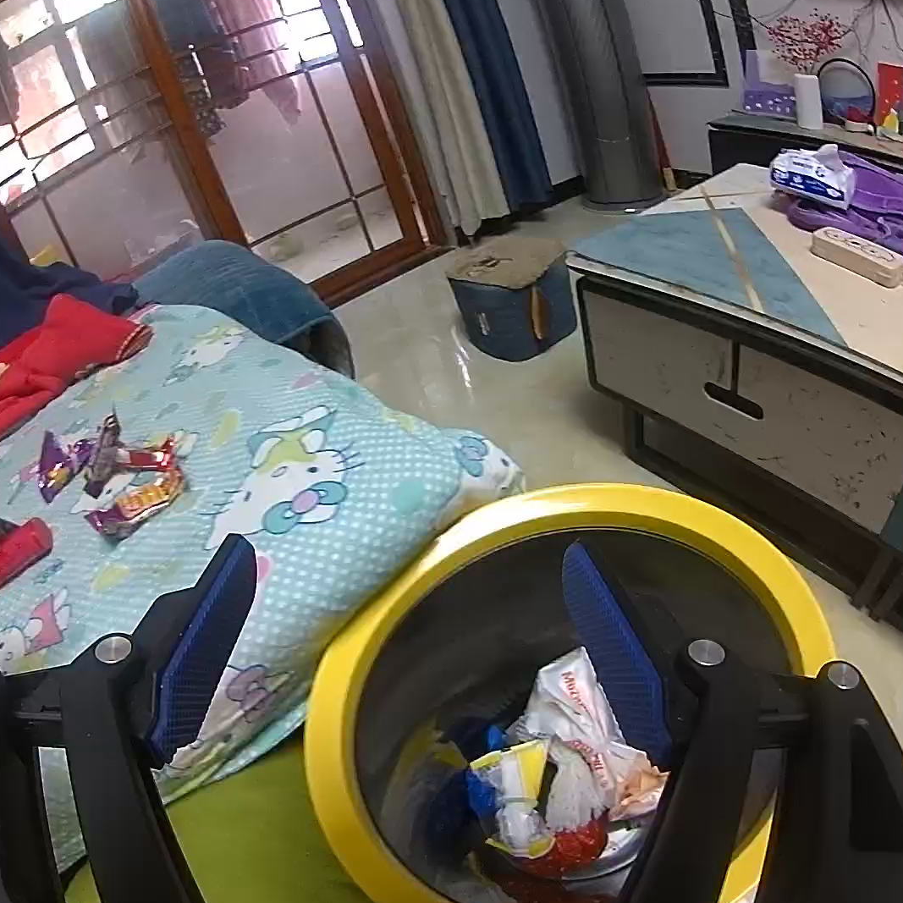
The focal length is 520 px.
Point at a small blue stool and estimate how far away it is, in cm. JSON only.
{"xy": [509, 288], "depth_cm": 123.9}
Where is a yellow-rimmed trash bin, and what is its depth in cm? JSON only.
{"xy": [454, 643], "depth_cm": 33.7}
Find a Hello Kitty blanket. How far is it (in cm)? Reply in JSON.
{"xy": [336, 483], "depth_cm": 30.2}
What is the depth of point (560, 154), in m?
2.159
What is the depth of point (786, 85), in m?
1.234
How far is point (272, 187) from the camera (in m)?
1.915
